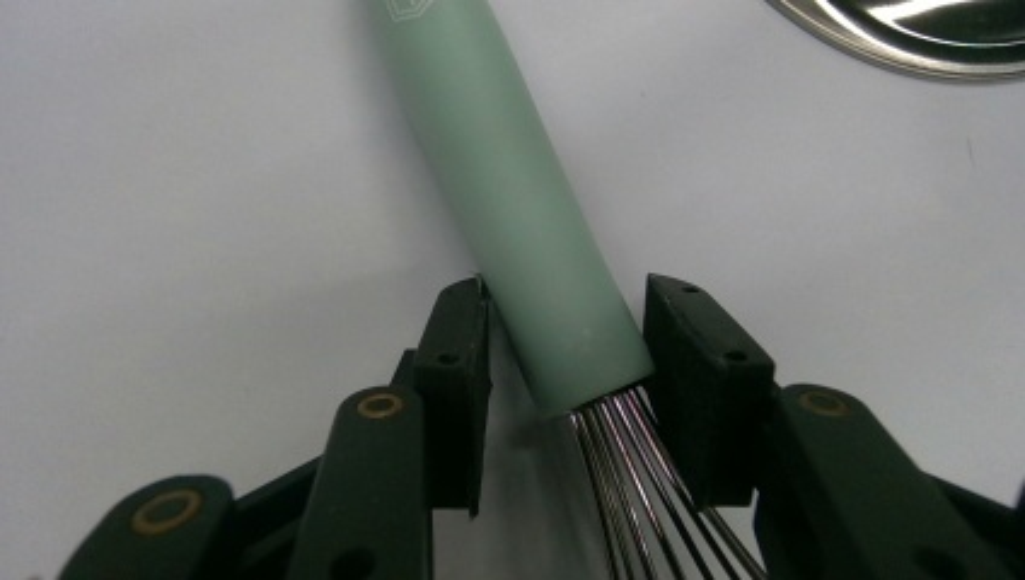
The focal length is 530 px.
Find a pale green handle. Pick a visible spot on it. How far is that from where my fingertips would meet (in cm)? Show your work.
Where the fingertips would meet: at (557, 325), depth ≈ 11.4 cm
Pale green handle: at (578, 344), depth ≈ 9.1 cm
Forward = object depth − fingertip depth = 9.1 − 11.4 = -2.3 cm
Right of the fingertips ≈ 0.2 cm
Down from the fingertips ≈ 0.2 cm
Total distance = √(forward² + right² + down²) = √((-2.3)² + 0.2² + 0.2²) = 2.3 cm
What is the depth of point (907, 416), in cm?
12.0
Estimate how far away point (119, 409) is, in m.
0.104
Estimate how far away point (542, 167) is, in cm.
9.7
